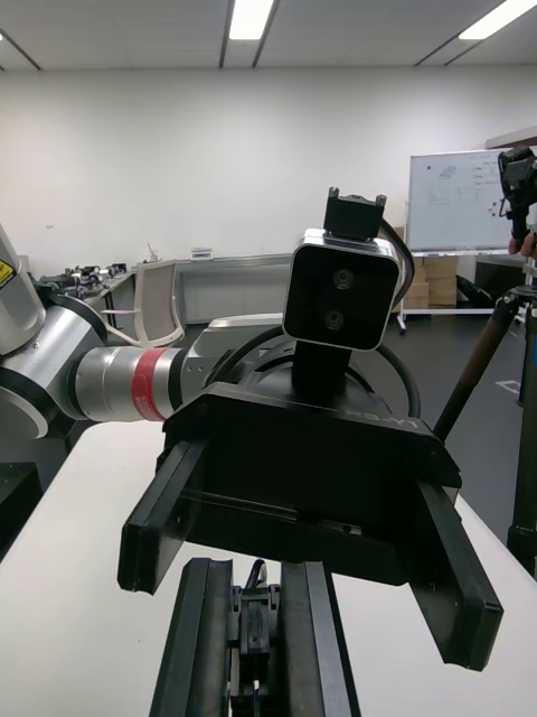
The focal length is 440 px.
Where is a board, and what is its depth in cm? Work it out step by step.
Position in the image: (461, 199)
Edges: (456, 153), (459, 249)
Apparent size = sqrt((459 - 456)^2 + (249 - 153)^2) = 96 px
Physical size: about 93.5 cm
Depth = focal length * physical size / apparent size = 440 * 93.5 / 96 = 428.5 cm
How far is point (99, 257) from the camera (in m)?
5.10
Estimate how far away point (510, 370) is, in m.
3.75
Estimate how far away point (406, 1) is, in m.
3.67
